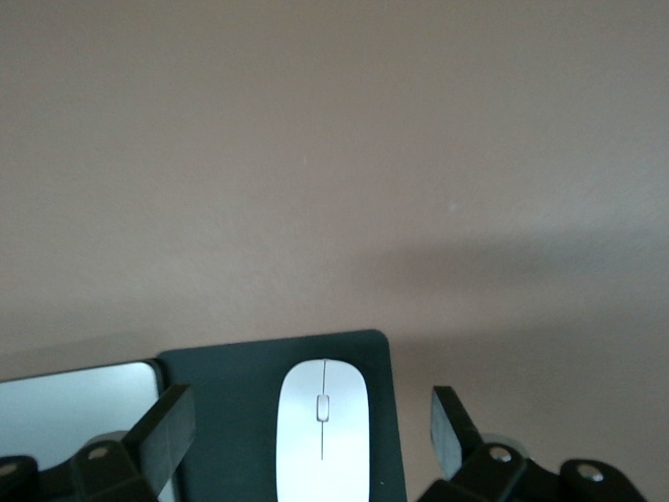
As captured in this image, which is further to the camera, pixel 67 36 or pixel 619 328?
pixel 67 36

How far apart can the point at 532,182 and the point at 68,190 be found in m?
0.319

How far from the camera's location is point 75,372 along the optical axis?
10.64 inches

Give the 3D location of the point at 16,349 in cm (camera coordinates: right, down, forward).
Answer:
(-22.7, 6.7, 28.4)

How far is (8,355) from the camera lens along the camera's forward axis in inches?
11.19

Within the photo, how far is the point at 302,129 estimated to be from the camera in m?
0.274

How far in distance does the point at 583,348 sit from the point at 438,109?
18.2 centimetres

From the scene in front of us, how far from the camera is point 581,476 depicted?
0.096m

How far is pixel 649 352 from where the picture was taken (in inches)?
10.08

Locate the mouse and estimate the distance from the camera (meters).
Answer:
(322, 432), 0.258 meters

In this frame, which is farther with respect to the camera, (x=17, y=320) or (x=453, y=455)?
(x=17, y=320)

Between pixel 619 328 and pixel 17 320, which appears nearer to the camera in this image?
pixel 619 328

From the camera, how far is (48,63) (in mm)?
288

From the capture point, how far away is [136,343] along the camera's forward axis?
27.8 centimetres

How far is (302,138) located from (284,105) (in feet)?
0.087

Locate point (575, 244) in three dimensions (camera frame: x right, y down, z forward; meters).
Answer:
(0.154, -0.007, 0.261)

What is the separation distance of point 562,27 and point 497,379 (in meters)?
0.235

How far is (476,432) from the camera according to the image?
0.389 ft
